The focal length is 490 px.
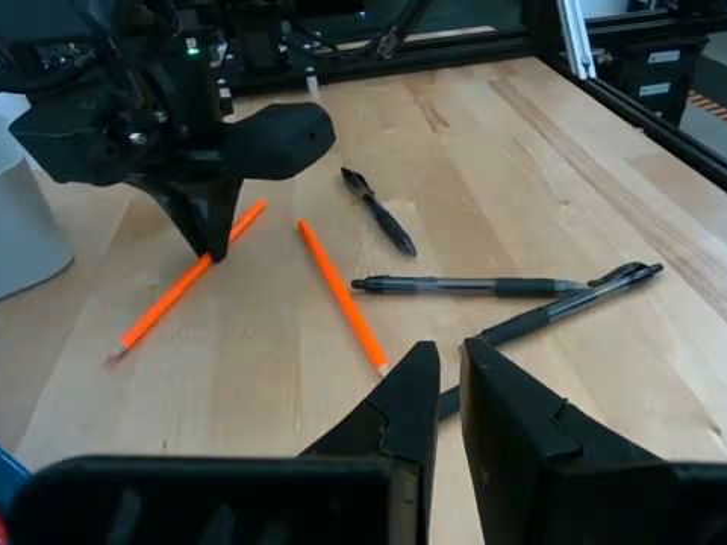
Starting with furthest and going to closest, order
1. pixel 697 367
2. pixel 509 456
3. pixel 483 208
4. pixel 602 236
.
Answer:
pixel 483 208 → pixel 602 236 → pixel 697 367 → pixel 509 456

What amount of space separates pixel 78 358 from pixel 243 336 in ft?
0.313

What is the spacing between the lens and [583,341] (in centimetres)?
25.6

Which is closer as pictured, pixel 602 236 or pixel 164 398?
pixel 164 398

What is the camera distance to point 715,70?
8.527ft

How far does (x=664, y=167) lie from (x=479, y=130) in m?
0.171

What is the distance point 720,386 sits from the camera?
22.3cm

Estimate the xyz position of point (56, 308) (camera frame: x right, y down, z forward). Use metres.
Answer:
(-0.199, 0.023, 0.337)

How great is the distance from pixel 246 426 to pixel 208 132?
0.543 feet

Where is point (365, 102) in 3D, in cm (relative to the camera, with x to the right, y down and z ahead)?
(0.4, -19.5, 56.6)

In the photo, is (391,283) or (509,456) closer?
(509,456)

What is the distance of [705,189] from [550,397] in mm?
379

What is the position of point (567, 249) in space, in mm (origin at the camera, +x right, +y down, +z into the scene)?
(138, -16, 320)

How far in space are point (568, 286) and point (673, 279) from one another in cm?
6.9

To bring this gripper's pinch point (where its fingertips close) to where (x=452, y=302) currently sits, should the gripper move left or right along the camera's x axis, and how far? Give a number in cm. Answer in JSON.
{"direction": "right", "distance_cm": 3.4}

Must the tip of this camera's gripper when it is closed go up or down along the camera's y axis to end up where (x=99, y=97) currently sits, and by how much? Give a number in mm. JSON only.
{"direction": "up", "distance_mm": 110}

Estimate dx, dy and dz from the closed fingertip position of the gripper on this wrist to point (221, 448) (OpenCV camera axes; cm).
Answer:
(-8.6, 6.3, 12.7)

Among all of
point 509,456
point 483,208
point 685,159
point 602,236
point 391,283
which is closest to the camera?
point 509,456

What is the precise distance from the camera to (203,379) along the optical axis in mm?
271

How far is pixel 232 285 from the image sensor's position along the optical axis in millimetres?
333

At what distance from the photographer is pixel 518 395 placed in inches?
2.88

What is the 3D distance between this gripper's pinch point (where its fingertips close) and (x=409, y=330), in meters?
0.172

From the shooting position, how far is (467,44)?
2.105ft

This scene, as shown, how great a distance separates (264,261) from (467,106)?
0.308 meters

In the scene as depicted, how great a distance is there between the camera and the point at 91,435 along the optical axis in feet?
0.825

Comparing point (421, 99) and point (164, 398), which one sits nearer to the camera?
point (164, 398)

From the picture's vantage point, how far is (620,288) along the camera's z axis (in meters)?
0.277
